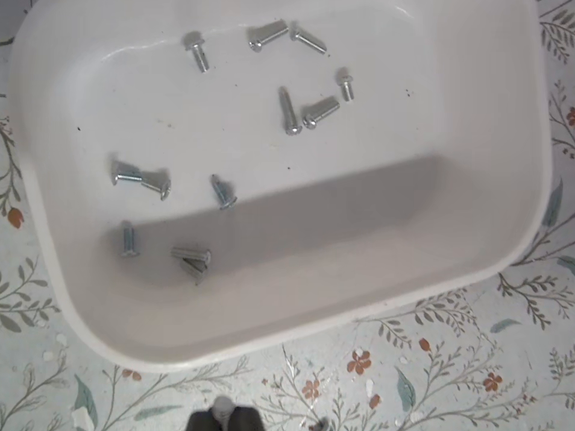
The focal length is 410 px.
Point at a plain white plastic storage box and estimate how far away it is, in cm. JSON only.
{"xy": [386, 208], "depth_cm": 25.1}
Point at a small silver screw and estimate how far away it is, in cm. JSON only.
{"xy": [225, 195], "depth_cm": 23.1}
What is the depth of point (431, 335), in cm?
26.9
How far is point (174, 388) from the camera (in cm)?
24.5
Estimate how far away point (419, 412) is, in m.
0.273
